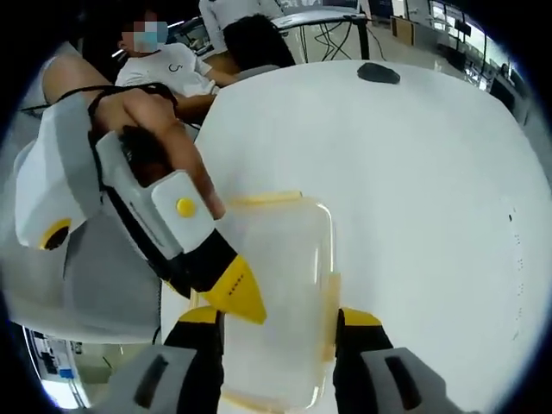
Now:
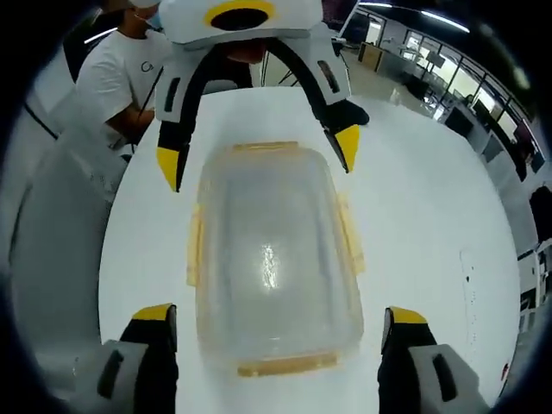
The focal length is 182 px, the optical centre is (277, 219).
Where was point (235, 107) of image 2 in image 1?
[287, 81]
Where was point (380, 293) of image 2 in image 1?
[424, 205]
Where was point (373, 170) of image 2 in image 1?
[407, 114]
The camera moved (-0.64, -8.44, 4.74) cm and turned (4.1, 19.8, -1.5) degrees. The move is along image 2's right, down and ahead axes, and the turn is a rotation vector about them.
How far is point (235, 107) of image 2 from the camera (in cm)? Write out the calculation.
In image 1: (287, 81)
Lens distortion: too large to triangulate
Estimated depth ≈ 31.6 cm
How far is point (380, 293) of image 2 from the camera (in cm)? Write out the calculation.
In image 1: (424, 205)
Lens distortion: too large to triangulate
Estimated depth ≈ 17.2 cm
